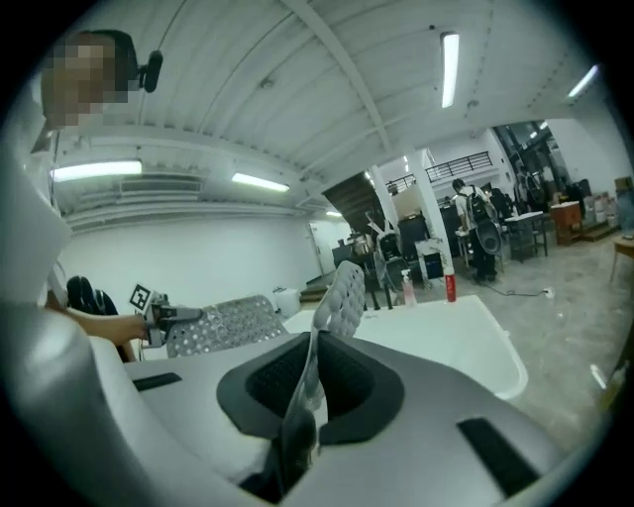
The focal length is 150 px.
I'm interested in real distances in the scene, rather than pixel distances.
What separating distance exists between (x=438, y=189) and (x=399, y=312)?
8798mm

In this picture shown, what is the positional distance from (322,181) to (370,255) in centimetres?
210.3

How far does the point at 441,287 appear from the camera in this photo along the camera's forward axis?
2.11m

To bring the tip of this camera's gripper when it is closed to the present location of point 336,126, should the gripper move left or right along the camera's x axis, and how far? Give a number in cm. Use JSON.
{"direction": "right", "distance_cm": 29.3}

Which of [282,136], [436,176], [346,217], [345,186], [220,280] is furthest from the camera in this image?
[436,176]

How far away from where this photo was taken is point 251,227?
11.495 feet

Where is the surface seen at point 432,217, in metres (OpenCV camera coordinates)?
(2.126, -0.764, 2.331)

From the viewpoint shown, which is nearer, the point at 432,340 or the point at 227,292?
the point at 432,340

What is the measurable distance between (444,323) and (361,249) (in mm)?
2732

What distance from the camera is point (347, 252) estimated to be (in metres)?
3.55

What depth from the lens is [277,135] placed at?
1759mm

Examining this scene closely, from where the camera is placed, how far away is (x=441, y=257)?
2.06 m

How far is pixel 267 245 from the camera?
12.541 ft

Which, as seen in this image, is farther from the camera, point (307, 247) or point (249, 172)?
point (307, 247)

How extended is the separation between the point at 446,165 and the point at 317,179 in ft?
24.05

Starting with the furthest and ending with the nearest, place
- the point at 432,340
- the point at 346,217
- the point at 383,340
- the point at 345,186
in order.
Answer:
the point at 346,217, the point at 345,186, the point at 383,340, the point at 432,340

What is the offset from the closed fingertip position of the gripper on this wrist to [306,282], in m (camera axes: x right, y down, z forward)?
(-0.346, 0.726, 4.649)

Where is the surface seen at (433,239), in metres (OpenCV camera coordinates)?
(1.897, -0.318, 2.093)

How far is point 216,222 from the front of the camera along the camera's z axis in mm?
2815

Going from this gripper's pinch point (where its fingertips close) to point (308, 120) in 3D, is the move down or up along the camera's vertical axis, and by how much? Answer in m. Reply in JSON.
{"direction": "up", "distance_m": 1.956}

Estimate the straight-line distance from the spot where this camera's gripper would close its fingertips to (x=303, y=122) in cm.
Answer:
247.3

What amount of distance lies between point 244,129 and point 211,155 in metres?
0.65

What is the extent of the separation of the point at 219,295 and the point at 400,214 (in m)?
5.27

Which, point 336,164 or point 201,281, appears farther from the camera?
point 336,164

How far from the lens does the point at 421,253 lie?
222.8 centimetres

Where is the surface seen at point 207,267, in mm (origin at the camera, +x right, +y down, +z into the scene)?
(-2147, 182, 2543)

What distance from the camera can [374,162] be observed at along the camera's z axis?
2779 millimetres
